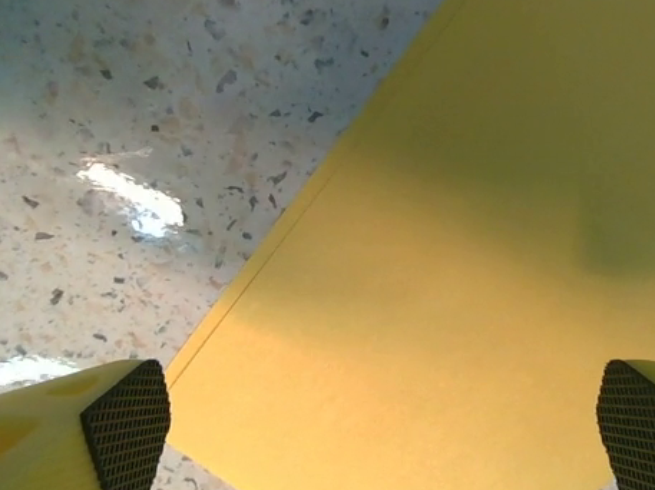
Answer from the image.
<question>What's the camera depth reading for the yellow slab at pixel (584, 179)?
1: 15.2 centimeters
2: 10.6 centimeters
3: 7.4 centimeters</question>
<answer>2</answer>
<question>is the yellow slab on the gripper's right side
1: No
2: Yes</question>
<answer>2</answer>
